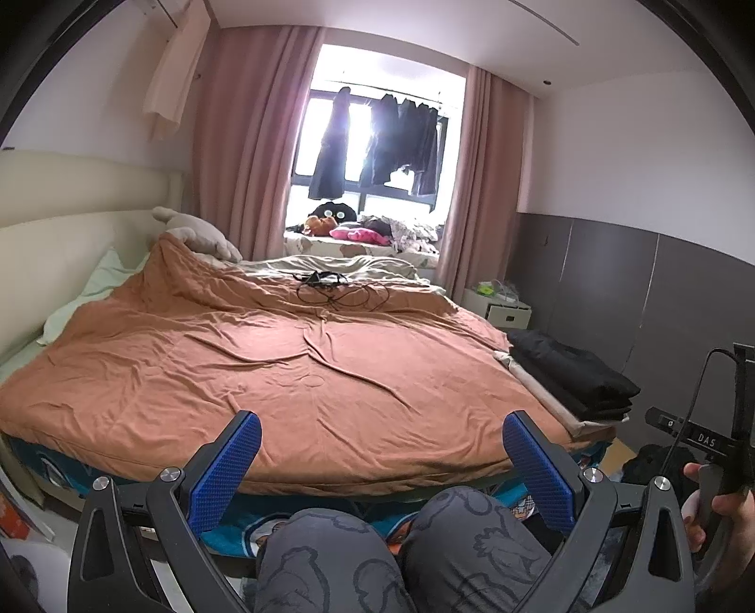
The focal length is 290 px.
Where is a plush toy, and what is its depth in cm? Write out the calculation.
Position in the image: (315, 226)
Opposite edges: (304, 225), (336, 227)
Size in pixels = √((336 - 304)² + (227 - 225)²) = 32 px
True size ≈ 25.9 cm
Distance from the camera = focal length · true size / size in pixels = 290 · 25.9 / 32 = 234.7 cm
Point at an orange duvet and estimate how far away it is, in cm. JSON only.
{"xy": [397, 396], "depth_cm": 64.2}
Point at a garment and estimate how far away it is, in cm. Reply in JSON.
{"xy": [329, 179], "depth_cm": 209.0}
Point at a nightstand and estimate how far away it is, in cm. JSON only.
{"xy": [507, 316], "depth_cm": 193.5}
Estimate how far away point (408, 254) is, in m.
2.142
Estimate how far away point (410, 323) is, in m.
1.150
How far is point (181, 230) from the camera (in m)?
1.019
